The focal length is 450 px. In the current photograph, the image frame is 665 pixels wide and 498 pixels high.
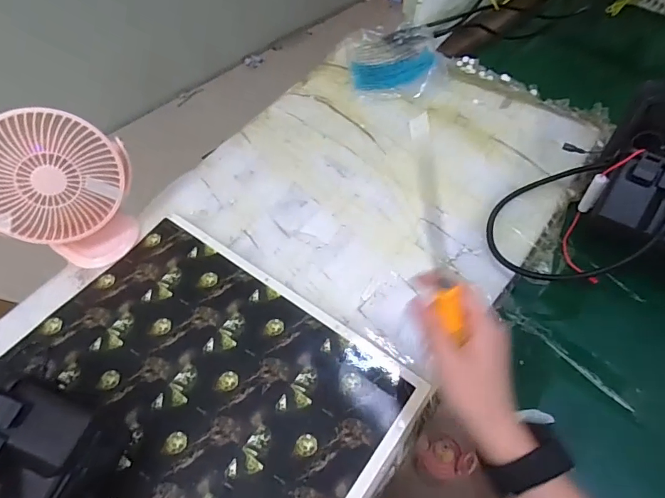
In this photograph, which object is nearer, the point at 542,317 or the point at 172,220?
the point at 542,317

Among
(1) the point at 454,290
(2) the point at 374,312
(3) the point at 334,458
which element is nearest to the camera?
(1) the point at 454,290

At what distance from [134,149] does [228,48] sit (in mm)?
699

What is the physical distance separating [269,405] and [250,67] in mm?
1791

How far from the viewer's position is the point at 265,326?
49.5cm

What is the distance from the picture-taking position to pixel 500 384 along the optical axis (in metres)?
0.36

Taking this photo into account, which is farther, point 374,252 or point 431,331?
point 374,252

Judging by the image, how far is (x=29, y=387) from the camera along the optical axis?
36.8cm

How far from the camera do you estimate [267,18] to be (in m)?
2.14

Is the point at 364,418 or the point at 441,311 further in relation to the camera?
the point at 364,418

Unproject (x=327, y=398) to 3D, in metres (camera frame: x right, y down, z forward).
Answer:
(-0.005, 0.148, 0.451)

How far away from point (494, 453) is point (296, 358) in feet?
0.69

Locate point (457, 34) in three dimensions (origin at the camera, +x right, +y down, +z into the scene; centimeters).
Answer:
(24.9, -42.8, 90.6)

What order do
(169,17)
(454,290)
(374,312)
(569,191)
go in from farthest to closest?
(169,17) → (569,191) → (374,312) → (454,290)

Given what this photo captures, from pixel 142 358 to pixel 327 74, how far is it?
508 mm

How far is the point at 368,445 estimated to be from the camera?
42.6 cm

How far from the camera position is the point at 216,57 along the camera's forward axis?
203.6 cm

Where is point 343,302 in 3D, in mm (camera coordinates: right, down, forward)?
(12, 60, 508)

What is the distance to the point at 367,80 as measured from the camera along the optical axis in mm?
703

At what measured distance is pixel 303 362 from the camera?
18.48 inches

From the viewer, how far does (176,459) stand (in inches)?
16.80

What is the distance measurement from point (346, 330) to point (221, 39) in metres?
1.91

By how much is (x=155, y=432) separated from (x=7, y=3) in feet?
4.95
